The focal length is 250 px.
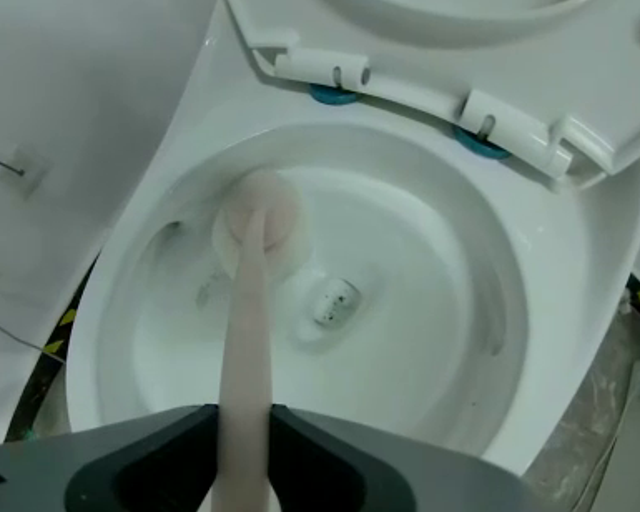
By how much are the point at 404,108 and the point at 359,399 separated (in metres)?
0.275

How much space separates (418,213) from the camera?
0.840 feet

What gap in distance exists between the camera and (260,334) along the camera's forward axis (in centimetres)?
11.4

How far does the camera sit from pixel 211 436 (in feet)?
0.262

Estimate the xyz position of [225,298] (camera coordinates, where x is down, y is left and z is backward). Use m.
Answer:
(0.049, 0.109, -0.273)

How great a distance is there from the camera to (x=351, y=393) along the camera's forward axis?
24.6 cm

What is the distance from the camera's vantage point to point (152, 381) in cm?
18.8

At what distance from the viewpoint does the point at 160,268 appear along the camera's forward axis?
0.235 metres

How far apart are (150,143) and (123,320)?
680 millimetres

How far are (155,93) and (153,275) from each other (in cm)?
66.9

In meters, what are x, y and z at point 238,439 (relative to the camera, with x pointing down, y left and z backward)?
(0.078, 0.031, -0.085)

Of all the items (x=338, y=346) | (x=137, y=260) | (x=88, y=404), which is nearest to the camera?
(x=88, y=404)

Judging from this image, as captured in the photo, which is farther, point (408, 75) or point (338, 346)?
point (338, 346)

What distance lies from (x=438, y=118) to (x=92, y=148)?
73.0 centimetres

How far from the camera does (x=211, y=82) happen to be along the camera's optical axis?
0.757 feet

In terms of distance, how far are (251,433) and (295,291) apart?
0.294 metres

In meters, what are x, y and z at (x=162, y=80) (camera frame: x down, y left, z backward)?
(-0.537, 0.419, -0.567)

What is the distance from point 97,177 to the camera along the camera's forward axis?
1.614 ft

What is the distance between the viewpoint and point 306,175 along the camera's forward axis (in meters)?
0.287

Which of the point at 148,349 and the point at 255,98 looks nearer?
the point at 148,349

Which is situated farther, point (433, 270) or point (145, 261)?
point (433, 270)

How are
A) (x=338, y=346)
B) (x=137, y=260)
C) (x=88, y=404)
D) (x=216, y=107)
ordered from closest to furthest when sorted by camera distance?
(x=88, y=404) < (x=137, y=260) < (x=216, y=107) < (x=338, y=346)

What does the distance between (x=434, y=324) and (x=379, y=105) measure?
207 millimetres
